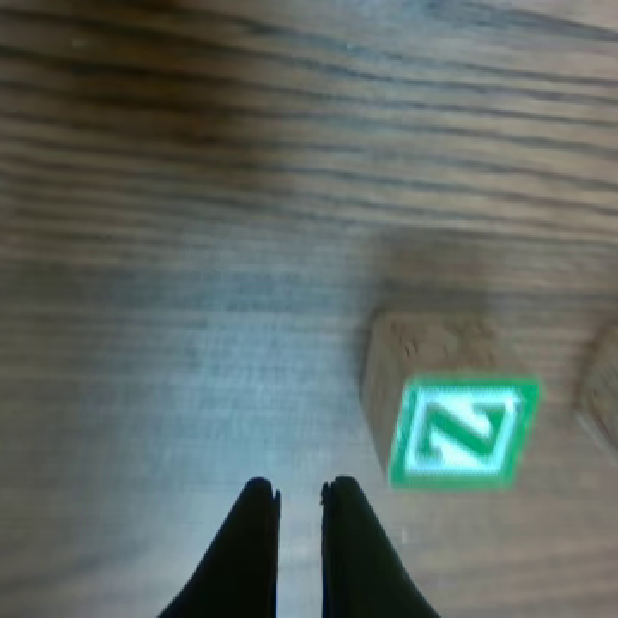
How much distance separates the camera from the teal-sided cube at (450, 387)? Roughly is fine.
~12 cm
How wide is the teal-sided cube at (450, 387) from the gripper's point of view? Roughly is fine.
~4 cm
